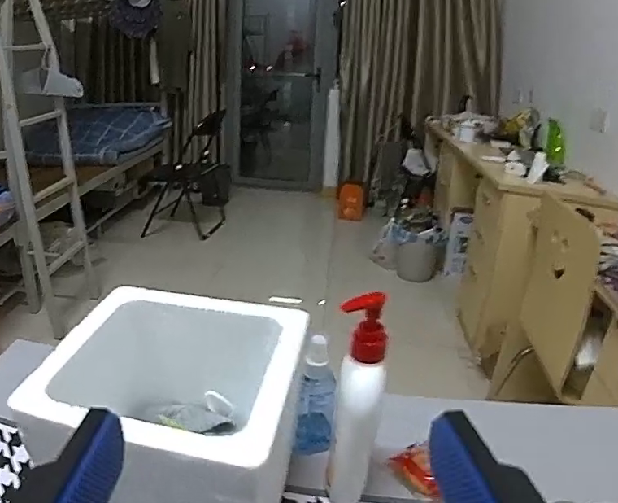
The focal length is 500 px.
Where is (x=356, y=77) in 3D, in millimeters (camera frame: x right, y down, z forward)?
(365, -1296, 3564)

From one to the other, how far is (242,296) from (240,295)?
0.02 m

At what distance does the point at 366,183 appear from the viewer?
12.326 feet

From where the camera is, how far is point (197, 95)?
3.68 metres

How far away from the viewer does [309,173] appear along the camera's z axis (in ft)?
13.32

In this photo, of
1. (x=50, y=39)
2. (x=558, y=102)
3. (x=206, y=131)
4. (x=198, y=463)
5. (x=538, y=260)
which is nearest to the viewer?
(x=198, y=463)

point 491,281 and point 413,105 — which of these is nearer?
point 491,281

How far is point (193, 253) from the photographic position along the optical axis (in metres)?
2.78

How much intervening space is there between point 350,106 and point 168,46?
4.582ft

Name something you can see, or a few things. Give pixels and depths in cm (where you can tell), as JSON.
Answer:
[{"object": "small clear bottle", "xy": [315, 394]}, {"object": "red packet", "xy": [413, 467], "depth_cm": 43.1}]

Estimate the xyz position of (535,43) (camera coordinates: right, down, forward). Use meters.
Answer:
(1.419, -1.304, 2.692)

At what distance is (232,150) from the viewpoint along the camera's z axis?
4.00 metres

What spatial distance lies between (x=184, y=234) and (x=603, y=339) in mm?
2522

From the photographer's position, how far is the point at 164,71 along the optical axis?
3.29 metres

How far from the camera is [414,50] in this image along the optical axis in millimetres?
3492

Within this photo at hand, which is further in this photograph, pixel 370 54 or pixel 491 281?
pixel 370 54

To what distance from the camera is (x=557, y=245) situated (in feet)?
3.73

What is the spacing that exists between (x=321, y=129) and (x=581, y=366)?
3158 millimetres
